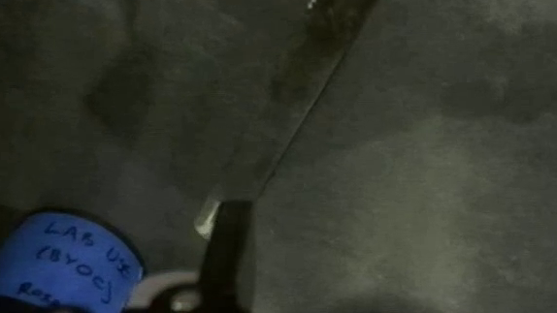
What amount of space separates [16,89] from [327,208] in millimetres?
125

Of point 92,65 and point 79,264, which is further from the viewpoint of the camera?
point 79,264

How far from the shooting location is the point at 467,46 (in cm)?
22.0

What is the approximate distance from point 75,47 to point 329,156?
98 mm

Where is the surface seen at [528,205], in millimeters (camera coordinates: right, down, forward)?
(90, 18, 250)

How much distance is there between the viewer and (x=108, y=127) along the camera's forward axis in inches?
10.76

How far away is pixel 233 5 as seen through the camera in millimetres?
231

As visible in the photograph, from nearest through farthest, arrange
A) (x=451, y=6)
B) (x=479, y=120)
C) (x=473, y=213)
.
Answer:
1. (x=451, y=6)
2. (x=479, y=120)
3. (x=473, y=213)

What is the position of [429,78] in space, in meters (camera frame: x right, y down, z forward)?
(0.049, -0.025, 0.230)

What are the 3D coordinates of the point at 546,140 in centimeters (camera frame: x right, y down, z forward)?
(9.0, -0.6, 23.3)

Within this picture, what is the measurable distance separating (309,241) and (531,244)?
3.36 inches

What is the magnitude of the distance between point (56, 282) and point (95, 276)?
0.052 ft

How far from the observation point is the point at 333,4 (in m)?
0.22

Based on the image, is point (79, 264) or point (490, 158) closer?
point (490, 158)

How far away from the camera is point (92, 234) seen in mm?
293

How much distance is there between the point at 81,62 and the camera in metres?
0.26

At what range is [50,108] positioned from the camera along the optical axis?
0.27 metres

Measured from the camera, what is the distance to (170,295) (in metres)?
0.12

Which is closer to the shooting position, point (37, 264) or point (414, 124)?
point (414, 124)

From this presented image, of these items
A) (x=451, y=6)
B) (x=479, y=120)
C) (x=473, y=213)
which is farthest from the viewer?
(x=473, y=213)

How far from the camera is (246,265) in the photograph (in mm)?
137

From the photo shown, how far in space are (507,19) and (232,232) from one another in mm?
121

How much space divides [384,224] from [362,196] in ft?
0.05
